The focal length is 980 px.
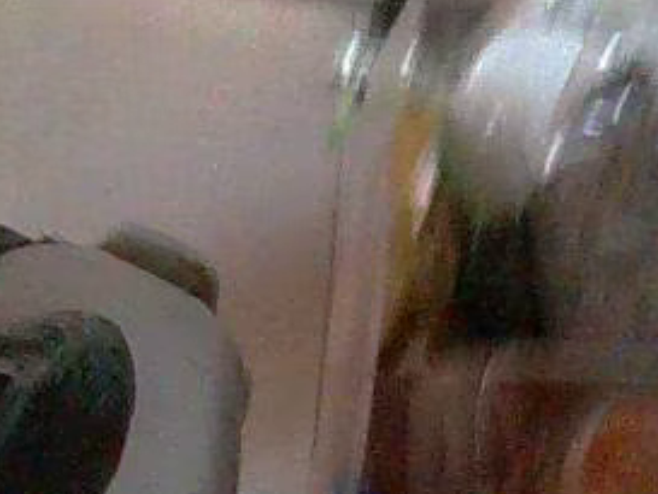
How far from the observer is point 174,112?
0.58 m

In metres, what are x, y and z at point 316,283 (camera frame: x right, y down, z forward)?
(-0.007, 0.022, 0.593)

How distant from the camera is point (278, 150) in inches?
23.36

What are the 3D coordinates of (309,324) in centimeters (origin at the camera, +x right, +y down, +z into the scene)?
(-1.1, 4.7, 59.0)

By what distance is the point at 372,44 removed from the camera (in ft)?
2.00

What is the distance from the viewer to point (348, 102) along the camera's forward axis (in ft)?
1.99

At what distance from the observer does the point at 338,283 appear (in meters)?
0.59

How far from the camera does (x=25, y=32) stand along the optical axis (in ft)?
1.86

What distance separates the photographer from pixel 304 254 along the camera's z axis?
0.59 metres

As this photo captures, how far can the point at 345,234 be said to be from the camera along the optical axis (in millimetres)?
598

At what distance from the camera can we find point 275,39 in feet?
1.96
